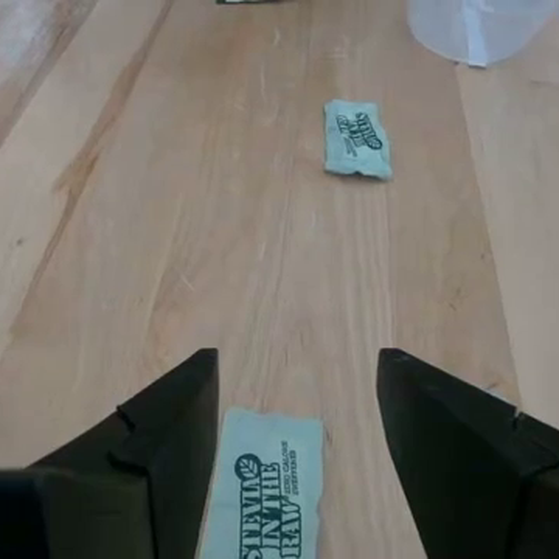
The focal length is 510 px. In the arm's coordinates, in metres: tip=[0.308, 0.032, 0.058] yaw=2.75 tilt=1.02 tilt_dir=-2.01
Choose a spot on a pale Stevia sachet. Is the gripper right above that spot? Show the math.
Pale Stevia sachet: pixel (266, 497)
Spot straight below the gripper: (261, 475)
Offset right in the image ≈ 0.002 m
Offset up in the image ≈ -0.007 m
Image right, in the arm's axes = (cos(yaw), sin(yaw)) = (cos(2.75), sin(2.75)) = (-0.924, 0.382)
Image up, in the arm's axes = (-sin(yaw), cos(yaw)) = (-0.382, -0.924)
Move = offset right · image right + offset up · image up = 0.002 · (-0.924, 0.382) + (-0.007) · (-0.382, -0.924) = (0.001, 0.007) m
Goal = tip + move = (0.308, 0.032) + (0.001, 0.007) = (0.309, 0.039) m
Distance to move = √(0.001² + 0.007²) = 0.007 m
Lined up (within 0.02 m)? 0.007 < 0.02, so yes
